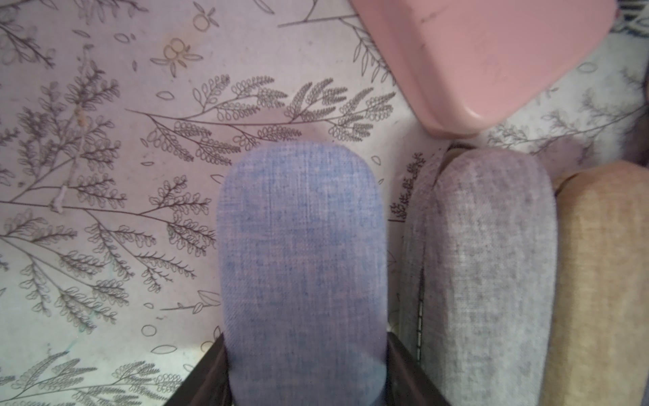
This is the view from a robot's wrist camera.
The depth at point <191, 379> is 6.8 cm.
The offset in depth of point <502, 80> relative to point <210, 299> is -3.1 cm.
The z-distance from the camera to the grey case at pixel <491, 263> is 7.9 cm.
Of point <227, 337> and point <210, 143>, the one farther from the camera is point <210, 143>.
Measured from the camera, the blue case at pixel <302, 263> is 7.1 cm away.
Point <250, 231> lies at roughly 7.1 cm from the camera.
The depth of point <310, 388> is 7.6 cm.
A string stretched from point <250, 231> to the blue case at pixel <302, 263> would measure 1.9 cm.
